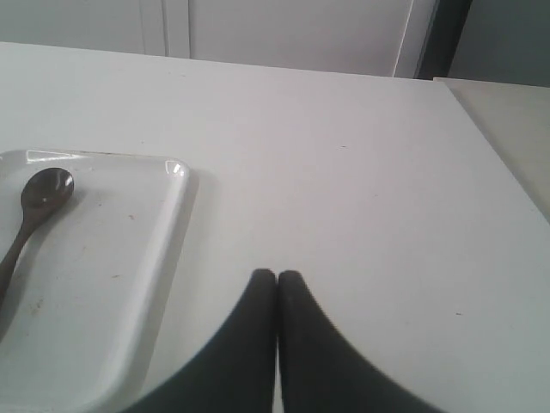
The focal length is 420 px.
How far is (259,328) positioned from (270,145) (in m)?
0.442

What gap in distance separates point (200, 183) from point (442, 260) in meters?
0.243

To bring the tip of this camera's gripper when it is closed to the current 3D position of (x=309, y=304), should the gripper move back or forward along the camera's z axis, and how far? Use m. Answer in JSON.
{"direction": "back", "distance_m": 0.031}

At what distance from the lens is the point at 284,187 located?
0.448 m

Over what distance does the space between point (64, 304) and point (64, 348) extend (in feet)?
0.123

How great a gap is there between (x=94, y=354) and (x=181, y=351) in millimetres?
55

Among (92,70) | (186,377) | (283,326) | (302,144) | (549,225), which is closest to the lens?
(186,377)

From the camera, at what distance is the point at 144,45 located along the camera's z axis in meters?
0.841

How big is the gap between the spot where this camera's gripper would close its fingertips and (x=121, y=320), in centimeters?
21.5

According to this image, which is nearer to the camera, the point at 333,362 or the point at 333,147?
the point at 333,362

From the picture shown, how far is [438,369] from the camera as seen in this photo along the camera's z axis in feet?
0.933

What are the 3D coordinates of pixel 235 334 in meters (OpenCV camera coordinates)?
(-0.007, 0.027, 0.078)

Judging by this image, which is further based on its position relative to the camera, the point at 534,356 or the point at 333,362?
the point at 534,356

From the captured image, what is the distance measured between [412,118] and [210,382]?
60.1 centimetres

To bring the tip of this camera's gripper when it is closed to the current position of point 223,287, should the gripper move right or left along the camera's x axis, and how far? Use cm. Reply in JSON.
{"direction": "left", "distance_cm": 3.8}

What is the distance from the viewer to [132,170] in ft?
1.469

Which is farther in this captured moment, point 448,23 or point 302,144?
point 448,23

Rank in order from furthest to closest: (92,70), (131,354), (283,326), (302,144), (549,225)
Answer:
(92,70) → (302,144) → (549,225) → (131,354) → (283,326)

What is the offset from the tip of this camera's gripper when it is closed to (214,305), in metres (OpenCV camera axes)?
(-0.044, 0.056, 0.194)

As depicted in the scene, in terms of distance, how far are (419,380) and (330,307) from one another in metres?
0.076

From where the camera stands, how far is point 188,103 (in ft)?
1.948

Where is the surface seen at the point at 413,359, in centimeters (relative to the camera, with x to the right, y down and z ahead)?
(9.5, 11.7, 28.9)

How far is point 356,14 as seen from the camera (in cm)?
78.9

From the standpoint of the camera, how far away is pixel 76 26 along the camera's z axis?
82.5 cm

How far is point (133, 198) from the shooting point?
1.345 ft

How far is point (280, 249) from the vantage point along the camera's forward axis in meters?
0.368

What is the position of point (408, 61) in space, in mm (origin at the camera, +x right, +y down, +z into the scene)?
(263, -245, 833)
